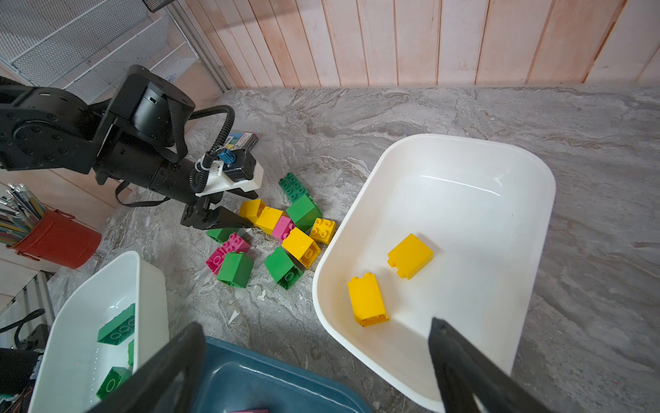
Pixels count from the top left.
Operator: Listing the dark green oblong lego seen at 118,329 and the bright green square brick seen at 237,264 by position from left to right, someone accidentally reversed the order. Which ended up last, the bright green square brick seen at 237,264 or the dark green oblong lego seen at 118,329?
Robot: the dark green oblong lego
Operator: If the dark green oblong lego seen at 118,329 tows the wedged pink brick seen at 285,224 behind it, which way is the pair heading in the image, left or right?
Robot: left
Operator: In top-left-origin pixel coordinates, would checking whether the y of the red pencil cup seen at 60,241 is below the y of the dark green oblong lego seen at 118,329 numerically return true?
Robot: yes
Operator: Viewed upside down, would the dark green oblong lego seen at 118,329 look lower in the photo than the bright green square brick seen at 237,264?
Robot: no
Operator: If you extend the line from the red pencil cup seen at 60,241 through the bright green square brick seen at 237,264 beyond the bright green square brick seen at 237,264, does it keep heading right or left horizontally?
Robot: right
